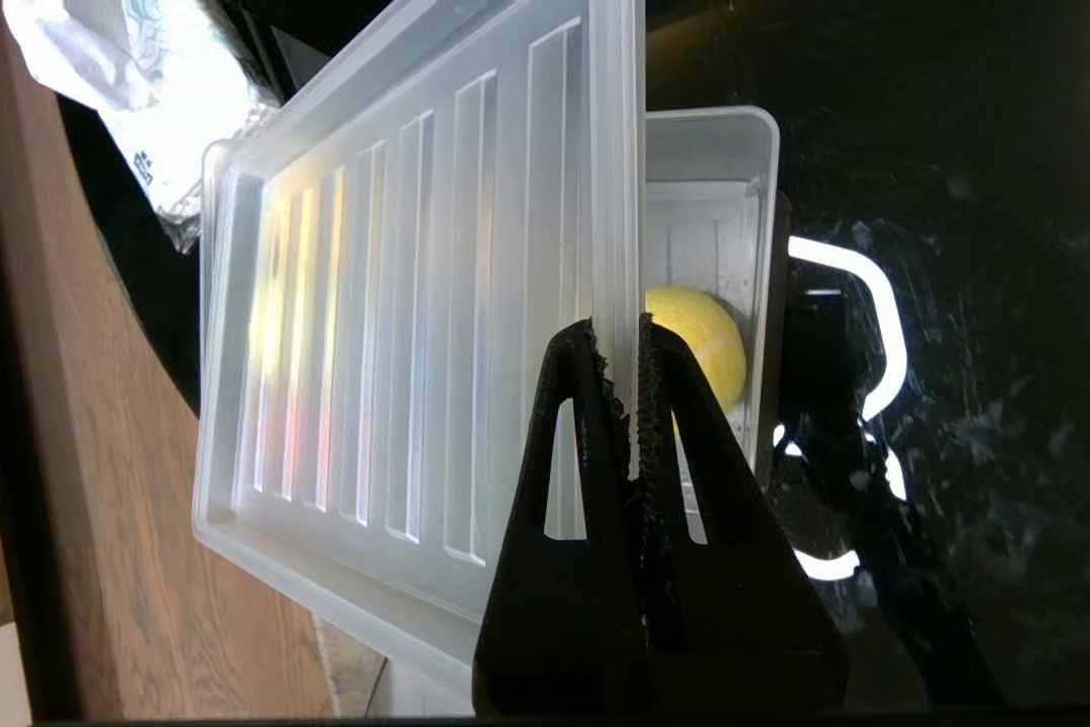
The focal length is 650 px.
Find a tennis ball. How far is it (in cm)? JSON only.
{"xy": [686, 311], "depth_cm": 25.0}
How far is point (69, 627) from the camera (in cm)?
123.6
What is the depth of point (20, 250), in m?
1.171
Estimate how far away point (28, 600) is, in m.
1.201
